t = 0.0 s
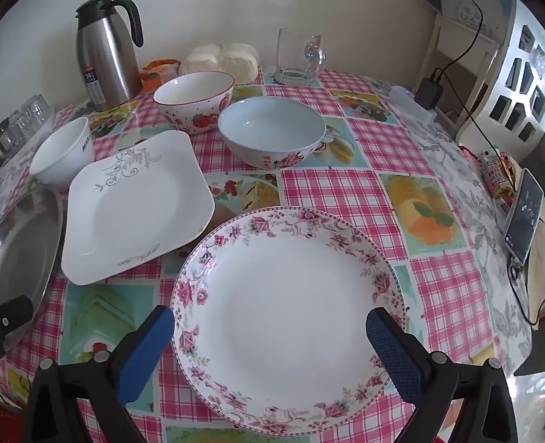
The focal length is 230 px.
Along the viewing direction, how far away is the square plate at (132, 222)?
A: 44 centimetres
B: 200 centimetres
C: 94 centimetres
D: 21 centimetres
D: 21 centimetres
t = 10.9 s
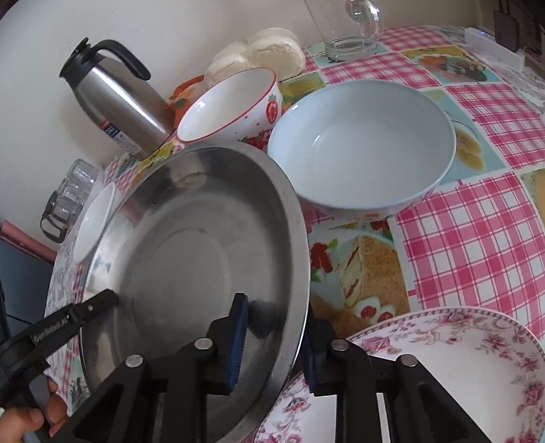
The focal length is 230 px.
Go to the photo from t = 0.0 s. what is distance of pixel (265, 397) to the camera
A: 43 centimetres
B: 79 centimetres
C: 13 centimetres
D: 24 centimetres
C: 13 centimetres
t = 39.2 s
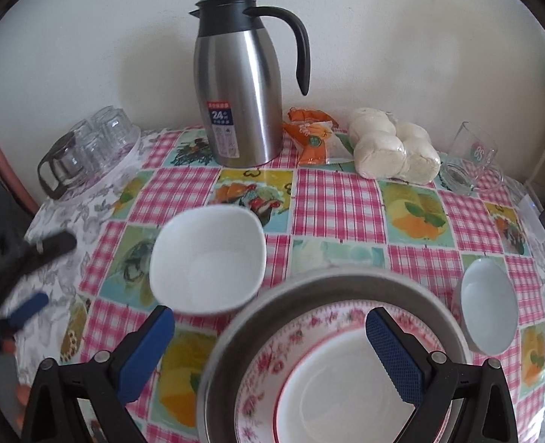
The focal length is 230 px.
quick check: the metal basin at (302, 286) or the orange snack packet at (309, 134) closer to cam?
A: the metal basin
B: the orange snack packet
A: the metal basin
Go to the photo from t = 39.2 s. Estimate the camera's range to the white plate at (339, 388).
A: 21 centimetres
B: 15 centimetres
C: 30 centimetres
B: 15 centimetres
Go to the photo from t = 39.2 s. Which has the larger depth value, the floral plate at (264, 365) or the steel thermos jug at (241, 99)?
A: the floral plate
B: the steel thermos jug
B: the steel thermos jug
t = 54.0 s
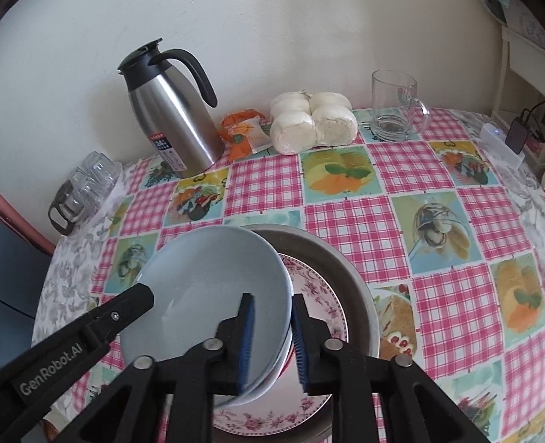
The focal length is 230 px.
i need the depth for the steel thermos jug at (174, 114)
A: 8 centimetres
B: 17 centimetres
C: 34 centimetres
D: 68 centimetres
C: 34 centimetres
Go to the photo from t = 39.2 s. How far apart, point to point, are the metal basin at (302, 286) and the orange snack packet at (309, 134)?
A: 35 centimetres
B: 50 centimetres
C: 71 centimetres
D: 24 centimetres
D: 24 centimetres
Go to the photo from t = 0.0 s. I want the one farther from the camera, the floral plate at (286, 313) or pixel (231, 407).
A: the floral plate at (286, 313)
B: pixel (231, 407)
A: the floral plate at (286, 313)
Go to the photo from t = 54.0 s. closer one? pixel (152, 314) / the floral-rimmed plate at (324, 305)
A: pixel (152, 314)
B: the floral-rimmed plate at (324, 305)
A: pixel (152, 314)
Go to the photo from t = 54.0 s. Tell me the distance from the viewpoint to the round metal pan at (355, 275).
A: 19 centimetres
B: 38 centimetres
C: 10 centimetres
A: 19 centimetres
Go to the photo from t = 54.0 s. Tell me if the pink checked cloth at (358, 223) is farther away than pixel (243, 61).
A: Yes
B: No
B: No
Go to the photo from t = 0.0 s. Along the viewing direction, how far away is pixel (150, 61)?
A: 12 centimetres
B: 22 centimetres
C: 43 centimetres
C: 43 centimetres
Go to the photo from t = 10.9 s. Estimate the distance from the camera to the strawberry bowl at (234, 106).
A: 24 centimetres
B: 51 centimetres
A: 24 centimetres
